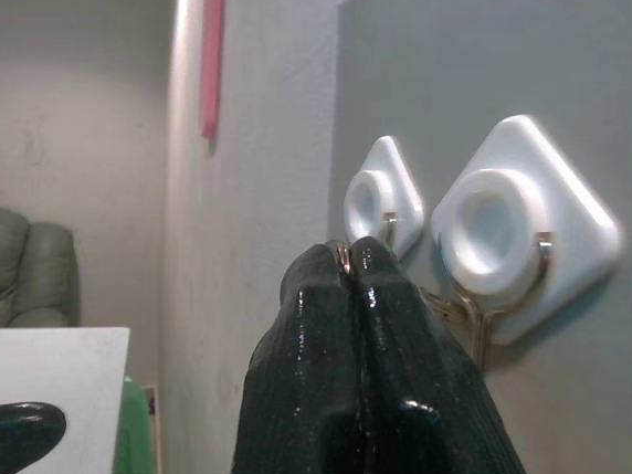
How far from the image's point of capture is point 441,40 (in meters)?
0.126

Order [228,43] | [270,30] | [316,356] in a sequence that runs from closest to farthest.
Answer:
[316,356] → [270,30] → [228,43]

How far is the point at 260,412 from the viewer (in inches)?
2.27

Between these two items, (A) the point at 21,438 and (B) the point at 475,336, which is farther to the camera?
(A) the point at 21,438

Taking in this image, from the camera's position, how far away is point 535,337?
3.81 inches

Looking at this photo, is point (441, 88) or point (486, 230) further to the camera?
point (441, 88)

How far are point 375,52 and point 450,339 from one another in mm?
126

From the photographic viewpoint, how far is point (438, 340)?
0.069m

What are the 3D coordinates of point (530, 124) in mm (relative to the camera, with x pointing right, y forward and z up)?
(46, 96, 24)

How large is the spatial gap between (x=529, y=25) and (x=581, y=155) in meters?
0.033

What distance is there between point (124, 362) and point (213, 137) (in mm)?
517

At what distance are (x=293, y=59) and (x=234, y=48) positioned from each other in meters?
0.200

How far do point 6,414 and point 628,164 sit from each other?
0.682ft

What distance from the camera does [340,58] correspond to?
197 mm

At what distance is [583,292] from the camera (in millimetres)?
87

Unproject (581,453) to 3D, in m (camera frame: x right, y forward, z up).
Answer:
(0.052, 0.087, -0.042)

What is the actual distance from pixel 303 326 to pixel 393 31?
12.3 cm

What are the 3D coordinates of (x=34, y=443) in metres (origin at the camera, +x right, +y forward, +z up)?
(-0.108, 0.169, -0.080)

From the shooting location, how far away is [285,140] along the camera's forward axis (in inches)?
10.88

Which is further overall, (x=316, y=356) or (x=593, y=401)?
(x=593, y=401)

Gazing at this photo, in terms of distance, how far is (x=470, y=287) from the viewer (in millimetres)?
103

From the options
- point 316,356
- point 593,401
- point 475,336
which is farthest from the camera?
point 475,336

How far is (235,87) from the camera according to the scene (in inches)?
16.68
